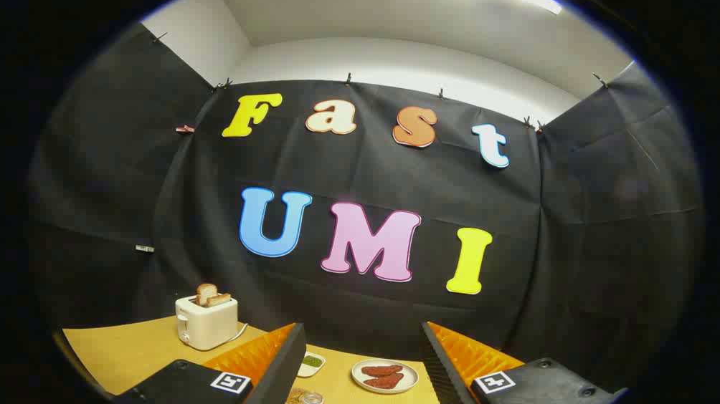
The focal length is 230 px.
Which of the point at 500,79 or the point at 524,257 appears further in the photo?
the point at 500,79

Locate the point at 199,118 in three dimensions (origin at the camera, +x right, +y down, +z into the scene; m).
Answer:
(-0.977, -0.624, 1.101)

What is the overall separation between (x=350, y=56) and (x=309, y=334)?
168.4 centimetres

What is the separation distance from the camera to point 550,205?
2.647 feet

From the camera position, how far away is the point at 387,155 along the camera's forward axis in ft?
3.096

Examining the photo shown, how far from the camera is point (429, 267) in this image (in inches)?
31.38

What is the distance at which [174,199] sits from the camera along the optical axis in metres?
0.955

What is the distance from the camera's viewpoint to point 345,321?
29.65 inches

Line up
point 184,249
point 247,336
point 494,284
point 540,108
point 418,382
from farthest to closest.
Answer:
point 540,108 → point 184,249 → point 494,284 → point 247,336 → point 418,382

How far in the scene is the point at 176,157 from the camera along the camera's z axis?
1000mm

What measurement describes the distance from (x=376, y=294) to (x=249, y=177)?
76.3 centimetres

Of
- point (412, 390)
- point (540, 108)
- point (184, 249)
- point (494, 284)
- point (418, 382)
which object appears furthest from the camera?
point (540, 108)

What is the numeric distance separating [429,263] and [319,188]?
531mm

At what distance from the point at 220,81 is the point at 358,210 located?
1.469 metres

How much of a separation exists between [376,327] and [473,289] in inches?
15.95

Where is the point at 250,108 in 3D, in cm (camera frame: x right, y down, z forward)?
(-58.7, -59.8, 108.3)

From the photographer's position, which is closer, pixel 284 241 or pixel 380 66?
pixel 284 241

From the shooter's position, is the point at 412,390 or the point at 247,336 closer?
the point at 412,390

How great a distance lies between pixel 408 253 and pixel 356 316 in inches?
12.96

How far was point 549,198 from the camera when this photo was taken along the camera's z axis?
0.822 meters

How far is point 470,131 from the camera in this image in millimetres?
973

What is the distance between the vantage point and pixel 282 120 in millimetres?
1035

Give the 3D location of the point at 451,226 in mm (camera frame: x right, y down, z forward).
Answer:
(346, 101, 839)
